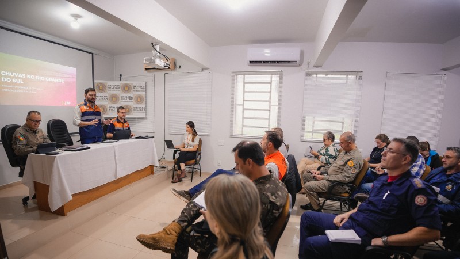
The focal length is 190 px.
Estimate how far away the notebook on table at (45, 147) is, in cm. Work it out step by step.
Endpoints: (35, 151), (56, 149)
Physical size ≈ 26.0 cm
Apparent size = √((56 - 35)² + (151 - 149)²) = 21 px
Depth = focal length · physical size / apparent size = 190 · 26.0 / 21 = 235.2 cm
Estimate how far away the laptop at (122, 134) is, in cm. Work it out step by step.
Endpoints: (112, 135), (130, 134)
Physical size ≈ 32.1 cm
Apparent size = √((130 - 112)² + (135 - 134)²) = 18 px
Depth = focal length · physical size / apparent size = 190 · 32.1 / 18 = 338.8 cm
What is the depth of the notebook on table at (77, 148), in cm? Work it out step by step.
Endpoints: (60, 148), (90, 147)
Physical size ≈ 39.5 cm
Apparent size = √((90 - 60)² + (148 - 147)²) = 30 px
Depth = focal length · physical size / apparent size = 190 · 39.5 / 30 = 250.2 cm
